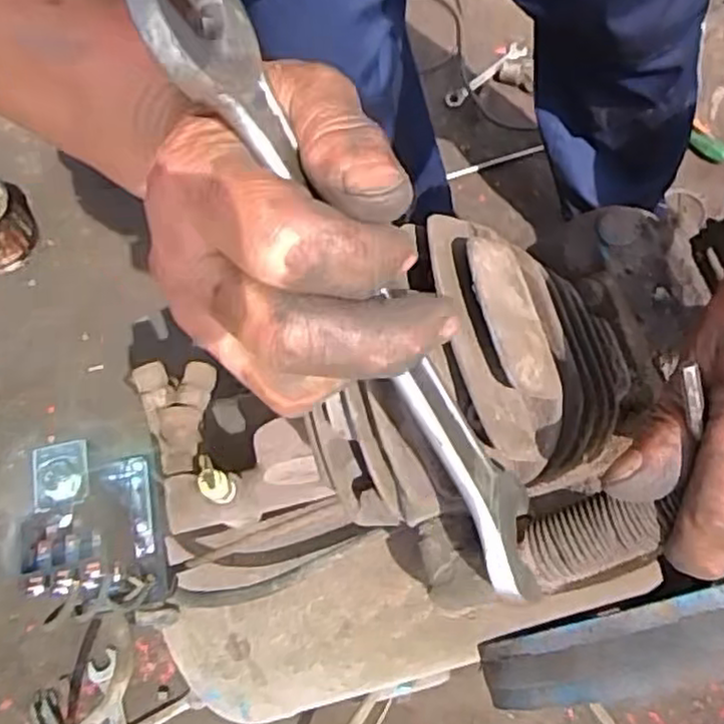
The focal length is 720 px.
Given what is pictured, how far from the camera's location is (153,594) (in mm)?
447

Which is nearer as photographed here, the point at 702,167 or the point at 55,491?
the point at 55,491

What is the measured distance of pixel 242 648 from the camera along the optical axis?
1.913 feet

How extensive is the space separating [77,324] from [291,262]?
105.2 centimetres

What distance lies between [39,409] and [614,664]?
989 millimetres

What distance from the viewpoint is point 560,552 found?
0.241 metres

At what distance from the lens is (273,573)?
22.66 inches

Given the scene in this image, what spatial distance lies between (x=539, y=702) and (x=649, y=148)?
76.7 centimetres

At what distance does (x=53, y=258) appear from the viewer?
1185 mm

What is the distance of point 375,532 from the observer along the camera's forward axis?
0.552 m

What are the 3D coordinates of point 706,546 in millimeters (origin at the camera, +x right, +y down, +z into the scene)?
(102, 54, 208)

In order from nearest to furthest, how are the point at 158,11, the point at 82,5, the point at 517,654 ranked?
1. the point at 158,11
2. the point at 82,5
3. the point at 517,654

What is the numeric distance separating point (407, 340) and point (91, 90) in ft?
0.513

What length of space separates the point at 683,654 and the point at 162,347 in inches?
37.08

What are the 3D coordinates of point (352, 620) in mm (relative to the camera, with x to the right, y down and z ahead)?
(-6, 206, 583)

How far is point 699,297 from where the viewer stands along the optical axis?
1.182 feet

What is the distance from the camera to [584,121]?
33.97 inches

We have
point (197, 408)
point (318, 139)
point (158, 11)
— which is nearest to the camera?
point (158, 11)

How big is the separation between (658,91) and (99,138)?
67.0 cm

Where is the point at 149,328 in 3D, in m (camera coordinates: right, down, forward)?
(-0.321, -0.053, 1.116)

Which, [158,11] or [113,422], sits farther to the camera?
[113,422]

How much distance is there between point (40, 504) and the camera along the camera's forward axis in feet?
1.304

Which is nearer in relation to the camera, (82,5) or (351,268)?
(351,268)
